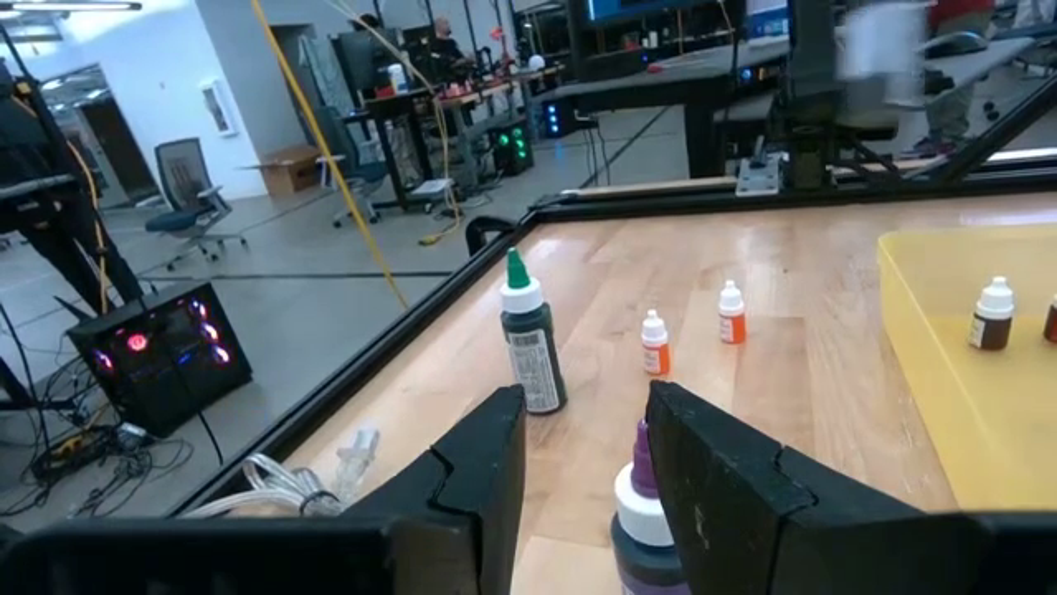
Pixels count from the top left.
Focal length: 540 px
Suppose a depth sensor's output is colored so far things are bright and near things are dark. Which of the purple bottle at column 644, row 546 or the green-labelled bottle at column 526, row 311 shows up darker?
Options: the green-labelled bottle | the purple bottle

the purple bottle

In a camera coordinate system whose z axis points into the scene, would the green-labelled bottle at column 526, row 311 sit at a lower z than the purple bottle at column 644, row 546?
Options: yes | no

no

